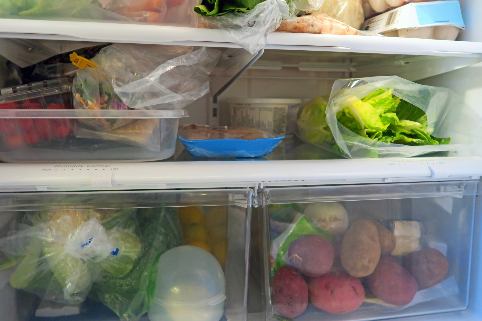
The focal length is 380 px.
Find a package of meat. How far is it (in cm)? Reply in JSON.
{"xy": [226, 141], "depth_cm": 59.5}
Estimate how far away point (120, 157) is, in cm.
60.2
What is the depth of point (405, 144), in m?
0.671
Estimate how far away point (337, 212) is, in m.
0.638
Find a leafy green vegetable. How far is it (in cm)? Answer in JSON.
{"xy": [387, 119], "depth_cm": 64.0}
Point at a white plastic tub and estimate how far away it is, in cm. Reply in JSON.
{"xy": [262, 113], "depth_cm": 80.3}
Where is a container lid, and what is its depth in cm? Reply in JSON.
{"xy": [264, 100], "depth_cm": 79.4}
